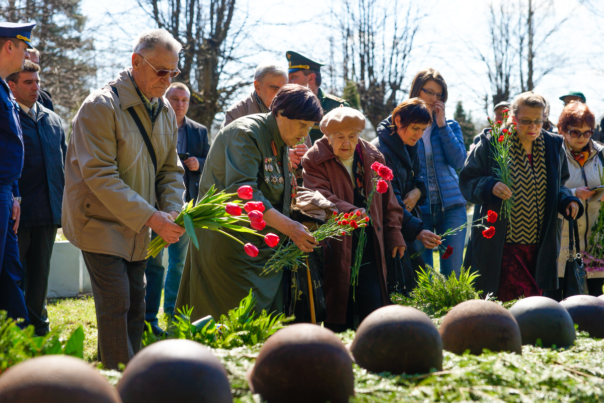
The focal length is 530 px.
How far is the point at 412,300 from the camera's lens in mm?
3098

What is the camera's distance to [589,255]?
4.75m

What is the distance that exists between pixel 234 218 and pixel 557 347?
1534 mm

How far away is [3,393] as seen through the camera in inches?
46.3

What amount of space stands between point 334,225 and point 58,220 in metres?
2.59

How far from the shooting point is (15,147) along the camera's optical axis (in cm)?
329

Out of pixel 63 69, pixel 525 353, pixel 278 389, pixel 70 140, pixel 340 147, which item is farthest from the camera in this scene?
pixel 63 69

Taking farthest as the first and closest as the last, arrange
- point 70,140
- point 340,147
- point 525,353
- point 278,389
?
1. point 340,147
2. point 70,140
3. point 525,353
4. point 278,389

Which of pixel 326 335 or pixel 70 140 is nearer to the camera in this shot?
pixel 326 335

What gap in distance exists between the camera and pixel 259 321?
6.98 feet

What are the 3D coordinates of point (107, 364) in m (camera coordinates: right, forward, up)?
(-1.05, 2.87, -0.88)

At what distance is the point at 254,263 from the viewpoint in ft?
10.0

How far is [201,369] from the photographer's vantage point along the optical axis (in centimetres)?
140

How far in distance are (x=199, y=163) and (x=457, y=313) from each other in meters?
3.96

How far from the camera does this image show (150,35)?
2.87 metres

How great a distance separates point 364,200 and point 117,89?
1730 mm

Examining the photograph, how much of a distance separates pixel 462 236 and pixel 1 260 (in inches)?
141

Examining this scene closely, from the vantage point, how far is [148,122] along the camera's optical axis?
9.97 ft

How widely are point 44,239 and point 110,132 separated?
6.45ft

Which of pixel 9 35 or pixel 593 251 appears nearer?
pixel 9 35

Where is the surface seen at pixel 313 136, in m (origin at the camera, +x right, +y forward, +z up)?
(0.11, 5.08, 0.62)

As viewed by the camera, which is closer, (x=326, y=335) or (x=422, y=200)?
(x=326, y=335)

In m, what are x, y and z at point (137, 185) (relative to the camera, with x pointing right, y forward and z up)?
(-0.93, 3.02, 0.09)
